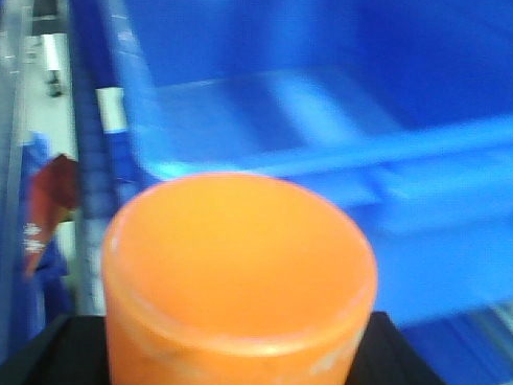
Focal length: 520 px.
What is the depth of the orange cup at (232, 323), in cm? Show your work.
Actual size: about 4.1 cm
Edges: (107, 323), (367, 323)
Size in pixels = 367 - 107 = 260 px
Distance from the camera = focal length * actual size / size in pixels = 520 * 4.1 / 260 = 8.2 cm
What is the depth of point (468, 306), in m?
0.33
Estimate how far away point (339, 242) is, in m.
0.09
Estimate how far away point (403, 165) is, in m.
0.24
